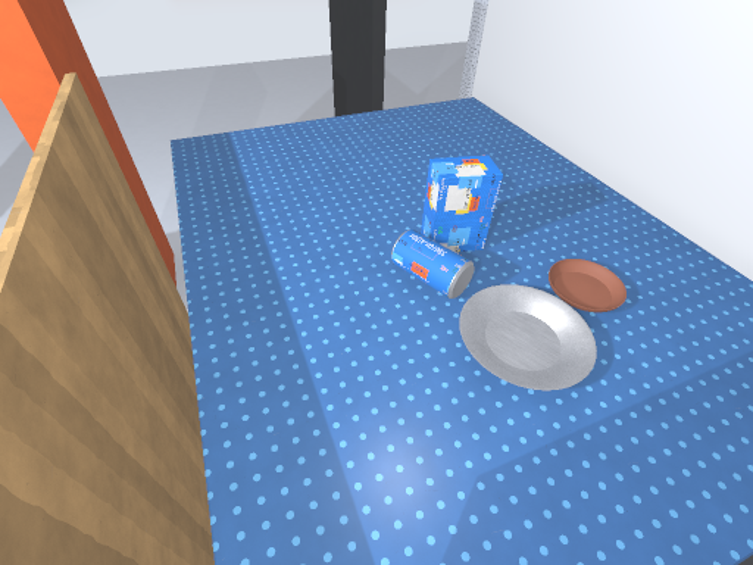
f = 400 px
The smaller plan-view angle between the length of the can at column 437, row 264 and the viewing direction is 48 deg.
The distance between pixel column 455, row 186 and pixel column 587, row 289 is 27.7 cm.
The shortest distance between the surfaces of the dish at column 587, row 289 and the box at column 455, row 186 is 11.7 cm.
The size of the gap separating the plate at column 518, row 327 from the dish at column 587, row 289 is 1.0 cm.
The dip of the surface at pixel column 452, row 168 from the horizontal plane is 0 deg.
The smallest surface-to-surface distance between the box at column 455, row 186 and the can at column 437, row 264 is 1.3 cm.
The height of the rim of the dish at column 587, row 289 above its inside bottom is 1.7 cm.
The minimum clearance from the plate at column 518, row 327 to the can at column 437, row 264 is 2.2 cm.
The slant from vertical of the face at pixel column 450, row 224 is 0 deg.
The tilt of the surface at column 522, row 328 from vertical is 90 deg.
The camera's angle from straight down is 45 deg.
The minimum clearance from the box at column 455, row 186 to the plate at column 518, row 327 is 11.0 cm.
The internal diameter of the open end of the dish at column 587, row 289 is 11.5 cm.
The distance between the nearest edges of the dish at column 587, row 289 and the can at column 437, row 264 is 12.5 cm.
